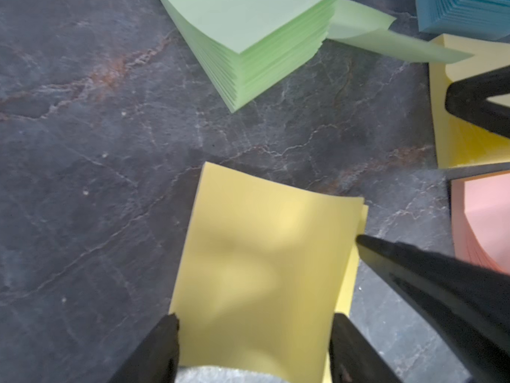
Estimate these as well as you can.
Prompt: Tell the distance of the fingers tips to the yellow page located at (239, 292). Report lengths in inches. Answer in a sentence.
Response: The fingertips are 0.6 inches from the yellow page located at (239, 292).

